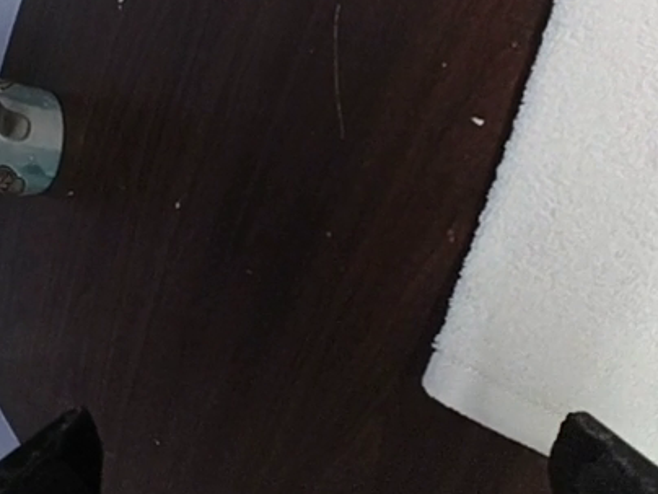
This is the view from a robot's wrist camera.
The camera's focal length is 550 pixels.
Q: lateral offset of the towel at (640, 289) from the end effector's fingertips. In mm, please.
Right by 92 millimeters.

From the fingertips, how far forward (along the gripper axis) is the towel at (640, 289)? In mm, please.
Roughly 50 millimeters.

